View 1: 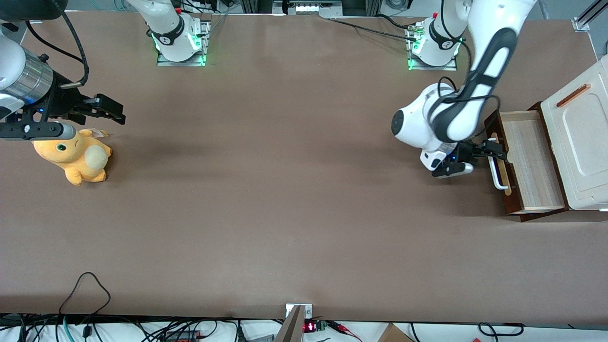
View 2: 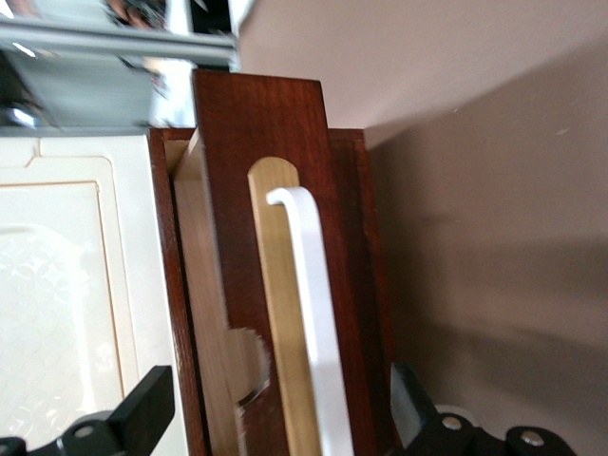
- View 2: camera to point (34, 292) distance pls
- About 26.3 cm from the camera.
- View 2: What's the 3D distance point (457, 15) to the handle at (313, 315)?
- It's about 22.2 cm.
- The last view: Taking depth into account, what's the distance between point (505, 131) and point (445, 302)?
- Somewhere around 13.4 cm.
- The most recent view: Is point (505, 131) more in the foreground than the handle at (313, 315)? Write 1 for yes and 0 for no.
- 0
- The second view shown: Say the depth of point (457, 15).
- The camera is 24.7 cm from point (457, 15).
